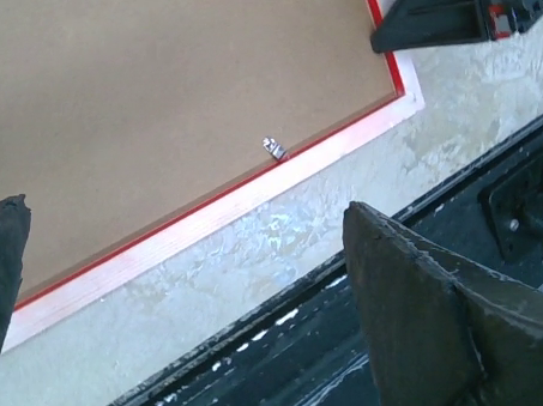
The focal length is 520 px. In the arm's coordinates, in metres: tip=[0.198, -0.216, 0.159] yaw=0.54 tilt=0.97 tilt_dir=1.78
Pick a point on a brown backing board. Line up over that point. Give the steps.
Brown backing board: pixel (35, 14)
Spot straight below the gripper: (82, 185)
Gap right in the image ≈ -0.027 m
Gap up in the image ≈ 0.089 m
Image right, in the arm's axes = (cos(yaw), sin(yaw)) = (cos(0.54), sin(0.54)) = (0.858, 0.514)
Image up, in the arm's axes = (-sin(yaw), cos(yaw)) = (-0.514, 0.858)
Move = gap right · image right + gap up · image up = -0.027 · (0.858, 0.514) + 0.089 · (-0.514, 0.858) = (-0.069, 0.062) m
Target = tip + move = (0.198, -0.216) + (-0.069, 0.062) = (0.129, -0.154) m
Distance to move = √((-0.069)² + 0.062²) = 0.093 m
Lined up to begin with (within 0.02 m)? 0.093 ≥ 0.02, so no
